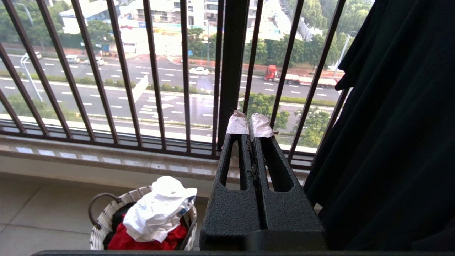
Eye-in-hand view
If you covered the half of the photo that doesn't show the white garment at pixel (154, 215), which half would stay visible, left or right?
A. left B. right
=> A.
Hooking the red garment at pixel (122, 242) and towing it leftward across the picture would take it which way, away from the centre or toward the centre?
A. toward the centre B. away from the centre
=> B.
